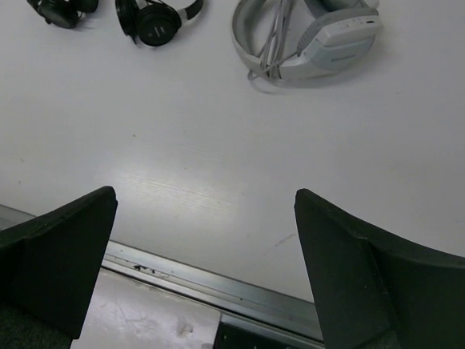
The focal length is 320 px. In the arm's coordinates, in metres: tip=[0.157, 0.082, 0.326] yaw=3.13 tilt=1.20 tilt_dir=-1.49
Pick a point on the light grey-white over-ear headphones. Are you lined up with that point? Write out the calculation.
Light grey-white over-ear headphones: pixel (342, 4)
Going straight down, the gripper lands at: (262, 237)
Error right in the image ≈ 0.133 m
Error up in the image ≈ 0.319 m
Image right, in the arm's axes = (cos(yaw), sin(yaw)) = (cos(3.13), sin(3.13)) = (-1.000, 0.012)
Image up, in the arm's axes = (-sin(yaw), cos(yaw)) = (-0.012, -1.000)
Move = error right * image right + error up * image up = 0.133 * (-1.000, 0.012) + 0.319 * (-0.012, -1.000) = (-0.137, -0.317) m
New position = tip + move = (0.157, 0.082) + (-0.137, -0.317) = (0.020, -0.235) m
Length of the move = sqrt((-0.137)^2 + (-0.317)^2) = 0.345 m
Lined up (within 0.02 m)? 0.345 >= 0.02, so no
